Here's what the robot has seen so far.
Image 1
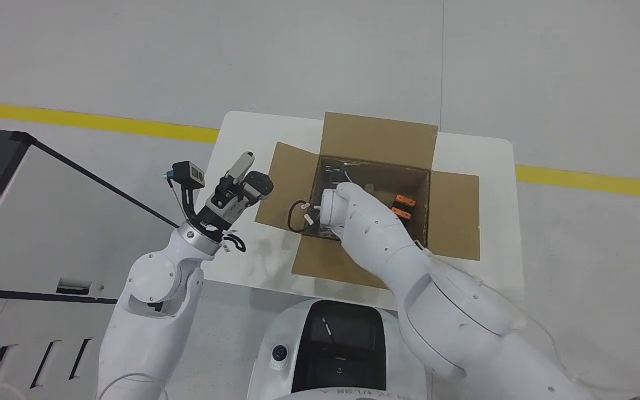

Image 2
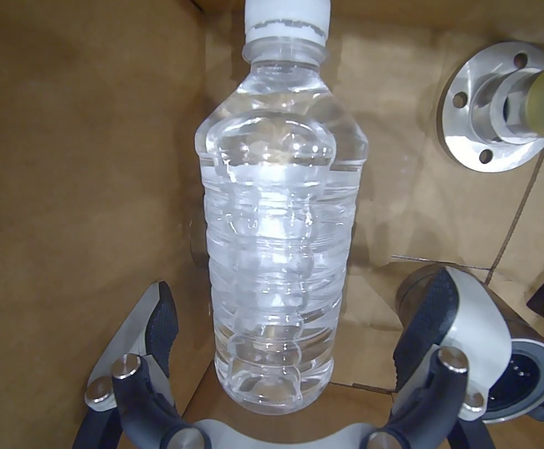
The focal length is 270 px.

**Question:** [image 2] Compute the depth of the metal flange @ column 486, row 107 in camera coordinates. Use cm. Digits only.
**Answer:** 11.4

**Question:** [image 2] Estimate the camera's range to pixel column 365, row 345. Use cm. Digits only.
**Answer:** 18.1

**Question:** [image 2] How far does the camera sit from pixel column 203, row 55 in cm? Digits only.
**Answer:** 14.7

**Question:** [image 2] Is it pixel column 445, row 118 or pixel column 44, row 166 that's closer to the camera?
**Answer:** pixel column 44, row 166

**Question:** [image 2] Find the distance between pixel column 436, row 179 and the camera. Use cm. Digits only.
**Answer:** 14.3

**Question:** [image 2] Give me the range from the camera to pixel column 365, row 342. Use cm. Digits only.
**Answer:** 18.0

